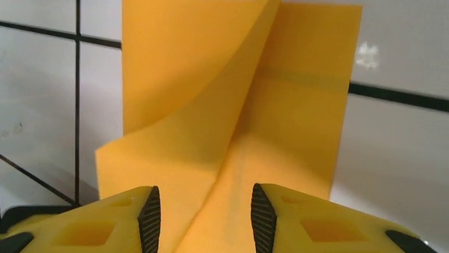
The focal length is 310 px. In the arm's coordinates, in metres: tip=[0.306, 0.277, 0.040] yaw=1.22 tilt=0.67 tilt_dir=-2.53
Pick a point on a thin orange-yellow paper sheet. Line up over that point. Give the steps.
Thin orange-yellow paper sheet: at (236, 83)
Spot straight below the gripper: (247, 170)
Offset right in the picture: about -0.003 m
Offset up in the picture: about 0.033 m
Picture right, in the arm's axes = (cos(yaw), sin(yaw)) = (cos(1.22), sin(1.22)) = (0.344, 0.939)
Picture up, in the arm's axes = (-sin(yaw), cos(yaw)) = (-0.939, 0.344)
Move = offset right * picture right + offset up * picture up = -0.003 * (0.344, 0.939) + 0.033 * (-0.939, 0.344) = (-0.032, 0.009) m
Goal = tip + move = (0.306, 0.277) + (-0.032, 0.009) = (0.274, 0.286) m
Length of the move = sqrt((-0.032)^2 + 0.009^2) = 0.033 m
Already lined up (within 0.02 m)? 0.033 >= 0.02, so no
